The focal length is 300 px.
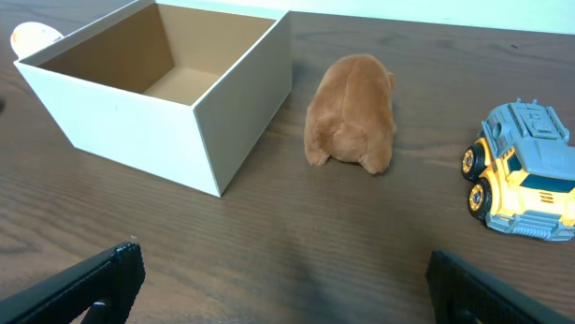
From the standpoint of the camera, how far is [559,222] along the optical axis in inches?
8.68

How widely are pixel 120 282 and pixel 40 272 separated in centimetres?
21.0

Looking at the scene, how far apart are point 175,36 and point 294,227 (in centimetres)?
30.0

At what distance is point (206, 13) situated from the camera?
1.170ft

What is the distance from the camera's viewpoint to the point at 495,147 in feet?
0.83

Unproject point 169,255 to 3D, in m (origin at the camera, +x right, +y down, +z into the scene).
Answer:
(-0.094, 0.074, 0.240)

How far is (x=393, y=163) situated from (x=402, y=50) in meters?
0.24

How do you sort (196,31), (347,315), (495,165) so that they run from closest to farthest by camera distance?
(347,315), (495,165), (196,31)

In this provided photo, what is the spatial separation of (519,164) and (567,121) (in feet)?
0.61

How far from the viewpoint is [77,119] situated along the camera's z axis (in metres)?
0.28

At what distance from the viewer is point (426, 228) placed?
0.25 meters

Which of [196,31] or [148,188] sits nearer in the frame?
[148,188]

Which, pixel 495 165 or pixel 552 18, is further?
pixel 552 18

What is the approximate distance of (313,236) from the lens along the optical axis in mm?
249

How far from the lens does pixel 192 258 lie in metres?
0.24

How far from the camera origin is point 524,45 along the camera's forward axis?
465 millimetres

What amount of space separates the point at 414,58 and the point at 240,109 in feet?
0.99

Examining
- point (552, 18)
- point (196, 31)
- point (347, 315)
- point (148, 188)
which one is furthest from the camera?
point (552, 18)

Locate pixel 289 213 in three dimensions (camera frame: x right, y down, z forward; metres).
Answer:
(0.001, 0.044, 0.265)

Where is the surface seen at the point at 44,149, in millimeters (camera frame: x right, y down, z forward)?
(-265, -14, 322)

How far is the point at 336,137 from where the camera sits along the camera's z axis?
26.8 cm

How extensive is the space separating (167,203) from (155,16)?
24.5 centimetres
